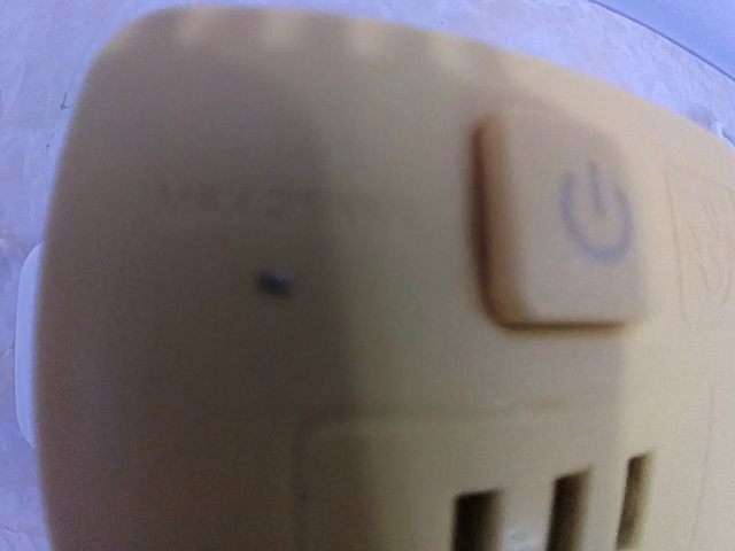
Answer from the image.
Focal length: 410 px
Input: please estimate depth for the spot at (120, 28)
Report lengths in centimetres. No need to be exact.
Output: 11 centimetres
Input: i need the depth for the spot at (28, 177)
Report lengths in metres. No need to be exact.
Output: 0.10 metres
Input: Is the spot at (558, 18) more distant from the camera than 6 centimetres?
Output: yep
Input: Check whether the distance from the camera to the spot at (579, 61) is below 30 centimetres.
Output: yep
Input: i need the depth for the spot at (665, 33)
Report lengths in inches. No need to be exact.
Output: 7 inches
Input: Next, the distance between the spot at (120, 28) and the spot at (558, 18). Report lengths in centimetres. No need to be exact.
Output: 19 centimetres
